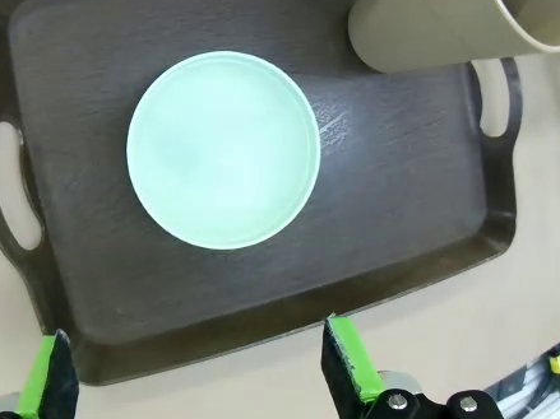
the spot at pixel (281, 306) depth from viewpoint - 33.7 cm
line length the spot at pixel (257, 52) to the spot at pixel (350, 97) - 7.8 cm
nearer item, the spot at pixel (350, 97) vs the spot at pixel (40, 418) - The spot at pixel (40, 418)
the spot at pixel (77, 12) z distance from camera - 27.1 cm
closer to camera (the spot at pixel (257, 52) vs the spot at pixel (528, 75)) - The spot at pixel (257, 52)
